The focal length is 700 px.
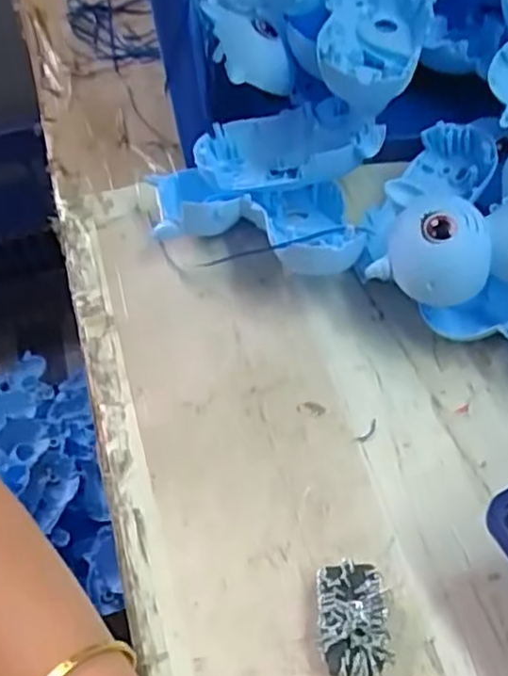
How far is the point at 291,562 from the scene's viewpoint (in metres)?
0.352

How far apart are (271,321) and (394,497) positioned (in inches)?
5.70

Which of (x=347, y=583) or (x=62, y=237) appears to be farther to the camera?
(x=62, y=237)

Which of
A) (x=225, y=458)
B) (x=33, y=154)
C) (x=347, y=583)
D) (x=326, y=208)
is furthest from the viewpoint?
(x=33, y=154)

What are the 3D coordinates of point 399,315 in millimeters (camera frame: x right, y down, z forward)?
(93, -14, 445)

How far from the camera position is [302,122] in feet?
1.665

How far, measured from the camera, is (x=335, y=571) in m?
0.332

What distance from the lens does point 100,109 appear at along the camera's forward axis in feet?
2.017

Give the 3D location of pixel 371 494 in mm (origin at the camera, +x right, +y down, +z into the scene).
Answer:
(64, 85, 371)

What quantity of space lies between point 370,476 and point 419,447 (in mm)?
34

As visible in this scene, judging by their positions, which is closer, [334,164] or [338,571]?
[338,571]

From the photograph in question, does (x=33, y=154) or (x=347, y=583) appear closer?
(x=347, y=583)

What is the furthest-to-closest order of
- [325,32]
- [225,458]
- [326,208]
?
[326,208]
[325,32]
[225,458]

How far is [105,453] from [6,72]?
84.9 cm

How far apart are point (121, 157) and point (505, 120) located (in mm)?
299

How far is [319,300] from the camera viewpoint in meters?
0.463

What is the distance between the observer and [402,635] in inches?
12.66

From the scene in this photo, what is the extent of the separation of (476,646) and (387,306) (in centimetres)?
21.3

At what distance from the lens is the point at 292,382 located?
0.420 metres

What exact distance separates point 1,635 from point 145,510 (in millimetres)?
135

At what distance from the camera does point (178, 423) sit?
1.347ft

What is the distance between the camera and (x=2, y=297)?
1.361 meters

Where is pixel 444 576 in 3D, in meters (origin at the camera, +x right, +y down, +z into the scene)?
(0.096, 0.120, 0.339)
